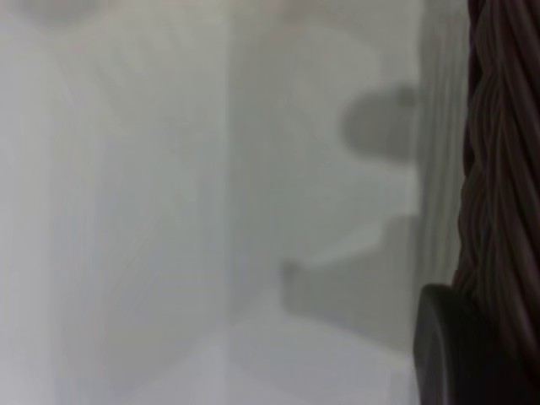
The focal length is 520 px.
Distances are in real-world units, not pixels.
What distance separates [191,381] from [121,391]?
0.04 m

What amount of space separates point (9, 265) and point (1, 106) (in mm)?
90

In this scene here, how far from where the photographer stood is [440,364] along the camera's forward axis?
9.8 cm

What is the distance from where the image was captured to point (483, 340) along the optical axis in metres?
0.10

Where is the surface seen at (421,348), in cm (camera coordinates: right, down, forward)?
(3.5, 3.4, 12.5)

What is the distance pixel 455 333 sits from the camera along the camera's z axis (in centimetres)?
10.4

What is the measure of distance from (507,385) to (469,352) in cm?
1.1

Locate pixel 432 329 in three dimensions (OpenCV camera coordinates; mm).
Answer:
(34, 26, 112)

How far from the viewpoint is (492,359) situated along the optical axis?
0.10 meters

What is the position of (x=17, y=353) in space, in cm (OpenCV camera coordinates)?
(-15.1, 8.5, 30.5)

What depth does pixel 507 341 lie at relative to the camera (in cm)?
10.2

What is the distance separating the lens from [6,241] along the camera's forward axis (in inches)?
11.78

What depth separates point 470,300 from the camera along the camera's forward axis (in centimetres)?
12.0

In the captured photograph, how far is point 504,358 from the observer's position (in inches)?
3.85

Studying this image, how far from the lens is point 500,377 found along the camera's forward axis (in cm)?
8.9

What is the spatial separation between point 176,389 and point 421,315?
188mm
